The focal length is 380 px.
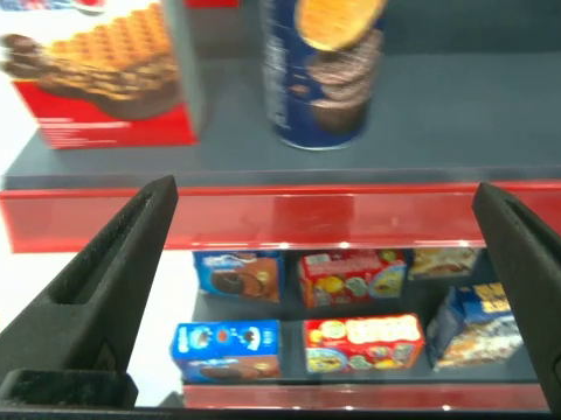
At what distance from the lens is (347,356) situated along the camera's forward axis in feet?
1.569

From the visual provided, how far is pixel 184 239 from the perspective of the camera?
0.234 m

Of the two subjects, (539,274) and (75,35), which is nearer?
(539,274)

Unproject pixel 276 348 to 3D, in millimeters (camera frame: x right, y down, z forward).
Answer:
(-5, 168, 463)

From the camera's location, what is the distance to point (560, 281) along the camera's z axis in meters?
0.084

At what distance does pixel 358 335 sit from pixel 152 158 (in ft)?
1.137

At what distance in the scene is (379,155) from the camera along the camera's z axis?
224 millimetres

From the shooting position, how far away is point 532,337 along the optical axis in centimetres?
9.2

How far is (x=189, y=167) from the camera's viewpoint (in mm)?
228

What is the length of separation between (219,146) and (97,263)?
6.11 inches

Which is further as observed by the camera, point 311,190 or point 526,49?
point 526,49

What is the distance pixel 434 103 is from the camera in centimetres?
25.6

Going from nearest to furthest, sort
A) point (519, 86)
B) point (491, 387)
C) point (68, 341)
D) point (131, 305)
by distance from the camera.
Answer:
point (68, 341) → point (131, 305) → point (519, 86) → point (491, 387)

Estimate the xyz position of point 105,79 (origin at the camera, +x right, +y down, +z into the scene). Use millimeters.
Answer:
(-95, -71, 211)

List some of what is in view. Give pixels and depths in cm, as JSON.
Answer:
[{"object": "dark blue cylindrical can", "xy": [324, 70], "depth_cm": 19.6}, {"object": "blue pack", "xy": [227, 350], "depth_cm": 46.5}, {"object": "blue bag", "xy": [476, 327], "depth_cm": 41.2}, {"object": "grey metal shelf", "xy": [482, 117], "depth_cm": 24.3}]

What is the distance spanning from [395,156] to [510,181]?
6.6 centimetres

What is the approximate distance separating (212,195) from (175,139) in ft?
0.157

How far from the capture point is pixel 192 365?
1.562ft
